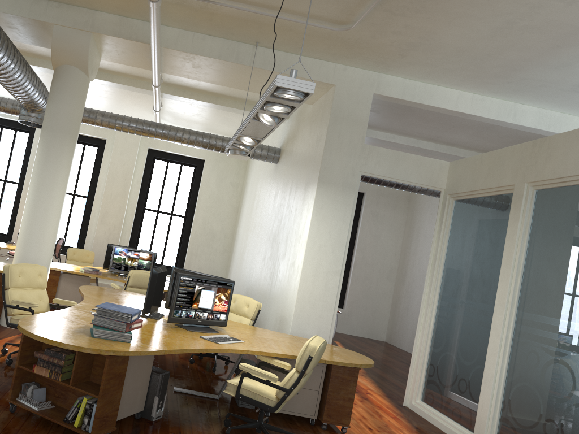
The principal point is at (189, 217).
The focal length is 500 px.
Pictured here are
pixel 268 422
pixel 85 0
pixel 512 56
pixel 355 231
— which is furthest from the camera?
pixel 355 231

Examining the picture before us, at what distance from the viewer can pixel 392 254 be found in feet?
45.8

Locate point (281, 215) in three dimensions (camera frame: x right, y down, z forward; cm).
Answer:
(158, -3, 860)

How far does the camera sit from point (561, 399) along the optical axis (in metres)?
4.50

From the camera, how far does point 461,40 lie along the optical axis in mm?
5667

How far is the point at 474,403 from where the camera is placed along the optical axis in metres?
5.63

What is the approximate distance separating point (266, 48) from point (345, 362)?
4239 millimetres

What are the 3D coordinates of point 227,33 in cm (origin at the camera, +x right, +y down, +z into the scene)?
(50, -245, 668)

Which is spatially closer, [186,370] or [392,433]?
[392,433]

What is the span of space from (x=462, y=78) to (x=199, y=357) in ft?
17.0

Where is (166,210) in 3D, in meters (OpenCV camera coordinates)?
(-0.97, -0.28, 21.37)

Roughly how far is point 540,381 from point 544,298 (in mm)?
800

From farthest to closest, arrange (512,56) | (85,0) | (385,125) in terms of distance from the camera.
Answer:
1. (385,125)
2. (85,0)
3. (512,56)

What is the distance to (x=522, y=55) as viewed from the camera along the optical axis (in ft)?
18.7

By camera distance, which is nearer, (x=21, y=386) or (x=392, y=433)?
(x=21, y=386)

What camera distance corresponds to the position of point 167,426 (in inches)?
172

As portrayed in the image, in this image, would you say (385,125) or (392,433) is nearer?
(392,433)

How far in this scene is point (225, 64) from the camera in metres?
6.96

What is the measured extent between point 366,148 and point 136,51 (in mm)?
3498

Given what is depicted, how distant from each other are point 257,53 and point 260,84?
27.2 inches

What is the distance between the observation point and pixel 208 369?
264 inches

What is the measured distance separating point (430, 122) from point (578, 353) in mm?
5085

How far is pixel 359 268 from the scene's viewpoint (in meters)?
13.9
